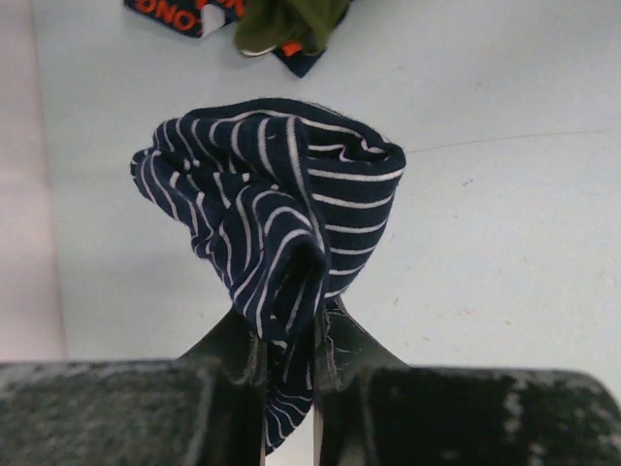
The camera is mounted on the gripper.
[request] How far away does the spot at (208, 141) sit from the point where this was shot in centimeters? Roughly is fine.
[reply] 10 cm
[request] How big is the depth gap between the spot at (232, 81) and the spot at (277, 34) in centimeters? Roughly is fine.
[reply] 7 cm
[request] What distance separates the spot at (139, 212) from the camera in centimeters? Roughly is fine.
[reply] 47 cm
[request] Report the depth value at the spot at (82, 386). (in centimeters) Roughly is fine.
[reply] 3 cm
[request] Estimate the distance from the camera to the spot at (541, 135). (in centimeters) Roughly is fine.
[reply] 29 cm
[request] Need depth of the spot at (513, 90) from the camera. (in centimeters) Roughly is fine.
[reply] 30 cm
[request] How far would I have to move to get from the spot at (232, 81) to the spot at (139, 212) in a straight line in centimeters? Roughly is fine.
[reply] 19 cm
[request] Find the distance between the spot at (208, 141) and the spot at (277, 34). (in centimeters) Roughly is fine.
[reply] 27 cm
